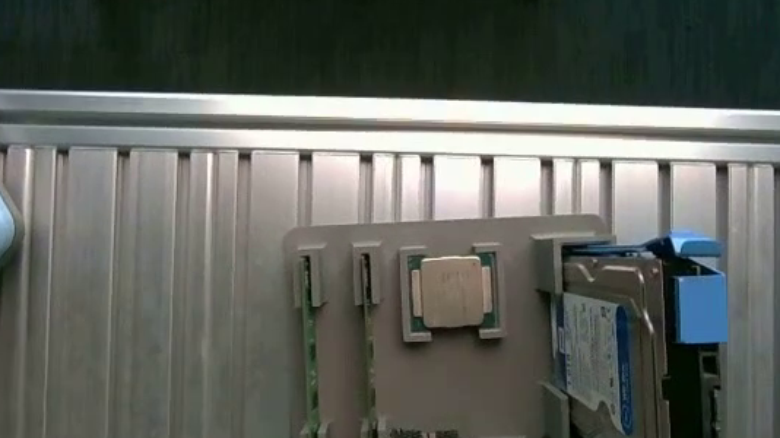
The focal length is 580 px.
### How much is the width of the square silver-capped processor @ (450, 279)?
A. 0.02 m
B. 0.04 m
B. 0.04 m

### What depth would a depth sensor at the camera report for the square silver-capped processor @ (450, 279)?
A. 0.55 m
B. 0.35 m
B. 0.35 m

